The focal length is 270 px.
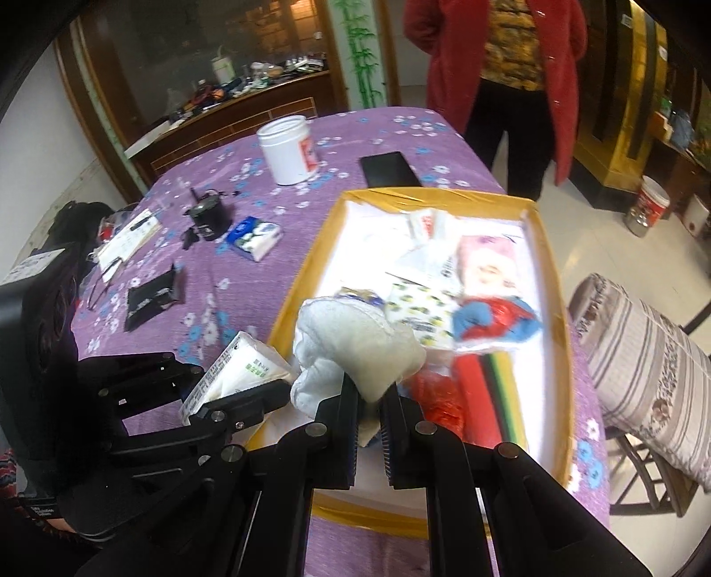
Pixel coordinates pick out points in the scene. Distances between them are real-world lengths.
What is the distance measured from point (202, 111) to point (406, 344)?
1.483 m

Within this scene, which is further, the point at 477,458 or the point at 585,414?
the point at 585,414

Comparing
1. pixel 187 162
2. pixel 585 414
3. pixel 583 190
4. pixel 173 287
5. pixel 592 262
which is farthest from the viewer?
pixel 583 190

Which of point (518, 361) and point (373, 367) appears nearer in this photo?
point (373, 367)

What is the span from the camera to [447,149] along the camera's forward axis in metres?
0.426

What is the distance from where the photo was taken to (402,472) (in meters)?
0.066

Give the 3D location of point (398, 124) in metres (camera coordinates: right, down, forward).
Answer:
(0.083, -0.428, 0.537)

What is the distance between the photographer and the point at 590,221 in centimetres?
127.9

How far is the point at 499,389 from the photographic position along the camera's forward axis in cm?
17.8

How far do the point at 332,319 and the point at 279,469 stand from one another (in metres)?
0.074

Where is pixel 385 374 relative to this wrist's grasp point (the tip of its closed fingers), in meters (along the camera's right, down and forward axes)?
(0.008, -0.008, -0.018)

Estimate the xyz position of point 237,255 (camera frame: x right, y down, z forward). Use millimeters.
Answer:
(-175, -70, 349)

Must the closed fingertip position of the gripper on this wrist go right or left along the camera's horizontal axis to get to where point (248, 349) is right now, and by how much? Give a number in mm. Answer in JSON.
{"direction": "left", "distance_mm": 57}

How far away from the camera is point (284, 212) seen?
37.6 cm

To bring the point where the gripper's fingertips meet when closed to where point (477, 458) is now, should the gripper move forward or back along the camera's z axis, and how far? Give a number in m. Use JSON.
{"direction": "back", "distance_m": 0.060}

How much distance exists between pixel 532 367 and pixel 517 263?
11.6 cm

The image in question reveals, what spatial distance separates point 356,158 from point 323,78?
873mm

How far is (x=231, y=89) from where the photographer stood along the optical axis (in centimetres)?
89.9

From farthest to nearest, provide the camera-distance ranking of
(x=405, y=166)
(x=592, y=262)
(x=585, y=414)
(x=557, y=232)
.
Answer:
(x=557, y=232), (x=592, y=262), (x=405, y=166), (x=585, y=414)

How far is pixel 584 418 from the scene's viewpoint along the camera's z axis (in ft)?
0.534

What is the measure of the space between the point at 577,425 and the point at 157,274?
589 millimetres

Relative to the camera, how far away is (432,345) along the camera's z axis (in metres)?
0.184

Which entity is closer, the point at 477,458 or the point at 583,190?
the point at 477,458

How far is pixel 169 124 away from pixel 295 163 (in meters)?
1.373

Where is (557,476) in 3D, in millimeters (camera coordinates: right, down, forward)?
(130, 114, 122)

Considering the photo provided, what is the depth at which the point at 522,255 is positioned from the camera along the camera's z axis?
261 mm

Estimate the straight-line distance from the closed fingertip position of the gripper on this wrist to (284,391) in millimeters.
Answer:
46
